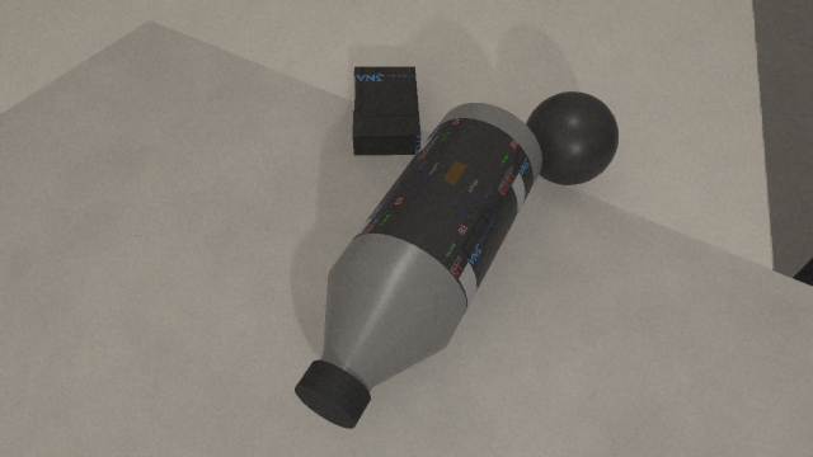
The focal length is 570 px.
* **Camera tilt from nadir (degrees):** 38°
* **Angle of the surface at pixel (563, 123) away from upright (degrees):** 54°
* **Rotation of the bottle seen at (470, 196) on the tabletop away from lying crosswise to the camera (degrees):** 62°
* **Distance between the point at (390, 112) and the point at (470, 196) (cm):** 12.7 centimetres
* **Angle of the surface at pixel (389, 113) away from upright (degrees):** 90°
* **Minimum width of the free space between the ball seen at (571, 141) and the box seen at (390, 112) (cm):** 6.4 centimetres
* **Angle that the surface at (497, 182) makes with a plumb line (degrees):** 51°
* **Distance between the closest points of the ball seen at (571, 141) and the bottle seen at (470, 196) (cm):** 1.0 centimetres
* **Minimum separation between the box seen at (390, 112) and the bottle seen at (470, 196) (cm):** 1.8 centimetres
